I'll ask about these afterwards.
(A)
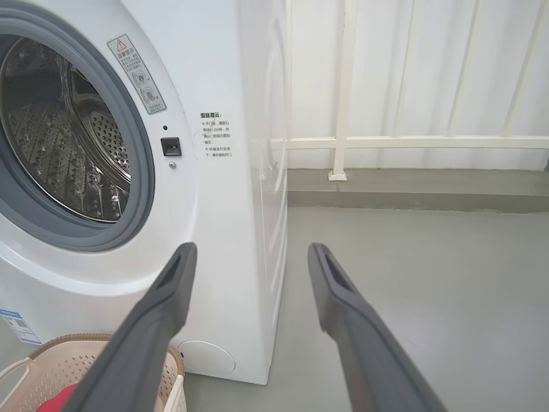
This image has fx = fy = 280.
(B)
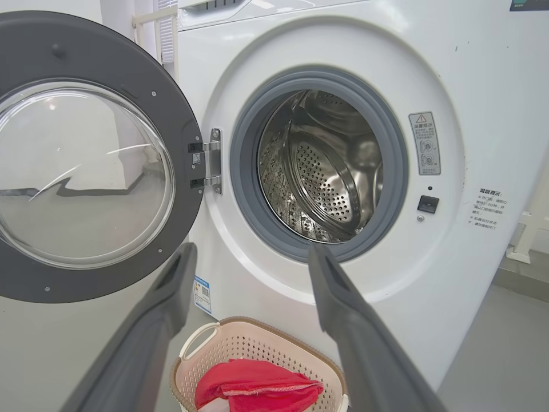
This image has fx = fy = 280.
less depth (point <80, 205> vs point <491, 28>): point <491, 28>
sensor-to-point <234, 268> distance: 661 millimeters
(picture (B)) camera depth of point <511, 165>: 343 millimeters
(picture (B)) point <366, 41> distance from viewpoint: 409 millimeters
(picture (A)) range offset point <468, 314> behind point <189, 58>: 427 millimeters
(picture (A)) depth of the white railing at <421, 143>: 1227 millimeters
